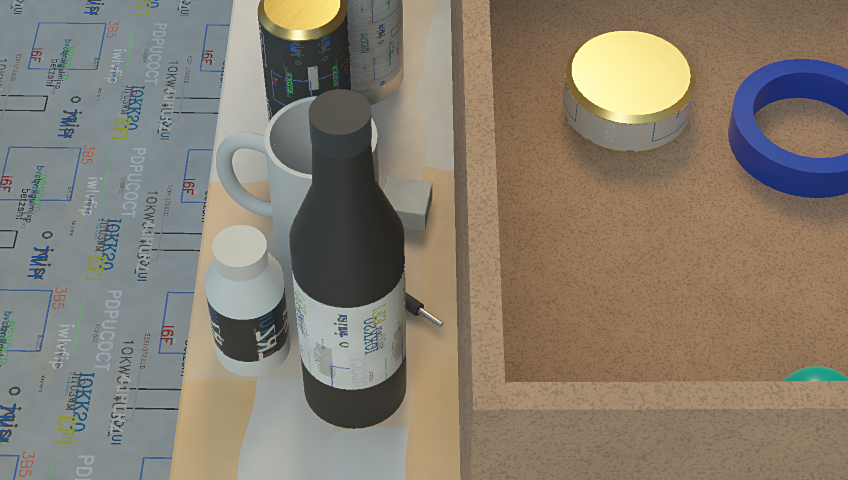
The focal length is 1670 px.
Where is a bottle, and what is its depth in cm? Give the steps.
Pixel: (348, 273)
Endpoints: (292, 263), (404, 254)
Apparent size = √((404 - 292)² + (263 - 254)²) = 112 px
Actual size ≈ 5.8 cm
Distance = focal length · actual size / apparent size = 1670 · 5.8 / 112 = 86.5 cm
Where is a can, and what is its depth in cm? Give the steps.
Pixel: (628, 91)
Endpoints: (564, 82), (692, 100)
Apparent size = √((692 - 564)² + (100 - 82)²) = 129 px
Actual size ≈ 8.3 cm
Distance = focal length · actual size / apparent size = 1670 · 8.3 / 129 = 107.4 cm
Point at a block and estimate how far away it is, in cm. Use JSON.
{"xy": [410, 200], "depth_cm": 104.5}
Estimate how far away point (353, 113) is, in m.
0.796
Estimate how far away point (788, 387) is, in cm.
71.0
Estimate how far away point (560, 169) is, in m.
1.079
